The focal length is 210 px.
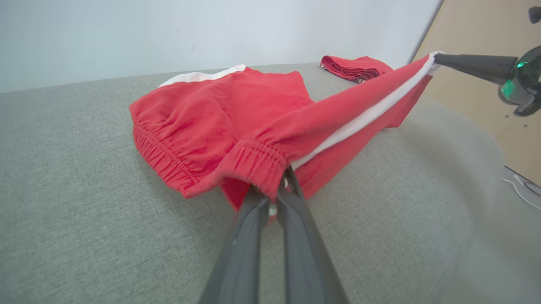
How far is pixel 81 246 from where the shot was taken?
0.431 feet

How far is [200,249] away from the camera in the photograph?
14.8cm

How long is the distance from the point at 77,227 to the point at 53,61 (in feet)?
1.440

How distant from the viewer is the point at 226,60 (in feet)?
1.885

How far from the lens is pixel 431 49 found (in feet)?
3.654

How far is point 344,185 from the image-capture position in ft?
0.736

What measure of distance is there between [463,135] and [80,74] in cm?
79.3

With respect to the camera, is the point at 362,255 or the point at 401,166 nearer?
the point at 362,255

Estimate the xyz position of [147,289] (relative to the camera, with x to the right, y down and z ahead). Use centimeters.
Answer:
(-7.8, 8.1, 12.5)

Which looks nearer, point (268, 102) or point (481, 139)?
point (268, 102)

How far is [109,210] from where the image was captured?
152 millimetres

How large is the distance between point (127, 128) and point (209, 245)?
161mm

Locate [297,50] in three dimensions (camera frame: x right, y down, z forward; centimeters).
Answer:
(9.1, -37.9, 69.5)

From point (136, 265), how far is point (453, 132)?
1.771 feet

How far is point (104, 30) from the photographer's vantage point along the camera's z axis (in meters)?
0.389

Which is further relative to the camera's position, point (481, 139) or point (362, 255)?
point (481, 139)

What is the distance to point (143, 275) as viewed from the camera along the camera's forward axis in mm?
129

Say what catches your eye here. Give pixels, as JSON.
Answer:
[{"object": "waistband", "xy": [253, 162]}]
